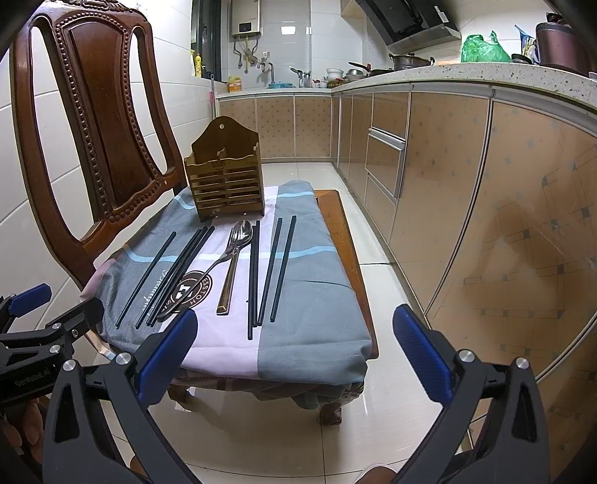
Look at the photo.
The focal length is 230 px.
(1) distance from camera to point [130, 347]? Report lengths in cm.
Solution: 21.2 cm
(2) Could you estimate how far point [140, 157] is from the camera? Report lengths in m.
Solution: 0.376 m
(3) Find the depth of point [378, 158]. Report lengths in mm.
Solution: 1003 mm
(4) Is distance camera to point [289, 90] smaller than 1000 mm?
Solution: no
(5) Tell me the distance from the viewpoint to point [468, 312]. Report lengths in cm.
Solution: 44.5 cm
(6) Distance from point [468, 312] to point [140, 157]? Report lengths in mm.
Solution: 825 mm
